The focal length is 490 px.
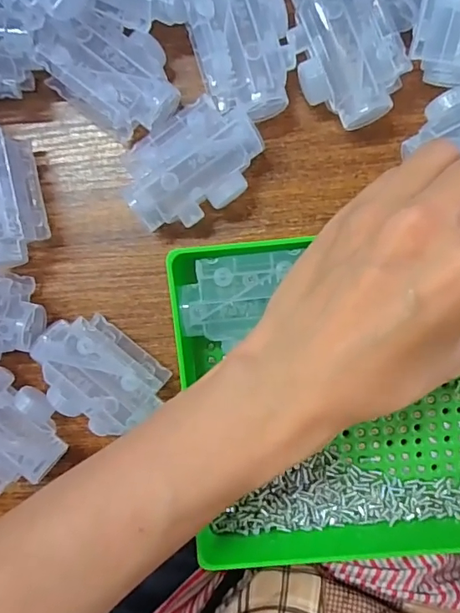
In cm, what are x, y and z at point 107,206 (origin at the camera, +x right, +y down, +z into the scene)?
(-6.4, -5.3, 25.5)

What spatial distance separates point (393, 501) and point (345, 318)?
4.89 inches

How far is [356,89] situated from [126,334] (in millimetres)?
164

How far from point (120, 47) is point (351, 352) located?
176 mm

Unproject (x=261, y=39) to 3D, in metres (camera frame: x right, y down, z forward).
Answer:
(0.014, -0.123, 0.223)

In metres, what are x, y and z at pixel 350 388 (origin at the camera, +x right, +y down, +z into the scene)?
(0.043, 0.029, 0.174)

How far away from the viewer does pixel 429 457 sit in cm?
24.3

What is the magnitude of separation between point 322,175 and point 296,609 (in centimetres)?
27.6

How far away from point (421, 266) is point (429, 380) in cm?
4.8

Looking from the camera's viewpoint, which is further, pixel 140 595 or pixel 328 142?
pixel 140 595

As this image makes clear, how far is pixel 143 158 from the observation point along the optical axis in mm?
226

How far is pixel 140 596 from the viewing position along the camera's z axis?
36.6cm

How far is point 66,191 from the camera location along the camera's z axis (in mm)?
257

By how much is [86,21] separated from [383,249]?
0.581 ft

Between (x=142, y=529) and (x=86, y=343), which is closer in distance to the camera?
(x=142, y=529)

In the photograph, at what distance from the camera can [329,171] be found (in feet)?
0.820

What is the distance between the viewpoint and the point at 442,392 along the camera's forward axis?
24.0cm

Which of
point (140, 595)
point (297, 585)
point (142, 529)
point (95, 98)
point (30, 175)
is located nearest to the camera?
point (142, 529)

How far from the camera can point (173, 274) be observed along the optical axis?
0.215 m

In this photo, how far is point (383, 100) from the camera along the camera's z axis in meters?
0.229

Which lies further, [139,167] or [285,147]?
[285,147]

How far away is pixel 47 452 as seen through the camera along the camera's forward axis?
239mm

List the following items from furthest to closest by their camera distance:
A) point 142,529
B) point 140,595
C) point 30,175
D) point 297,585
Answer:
point 140,595, point 297,585, point 30,175, point 142,529
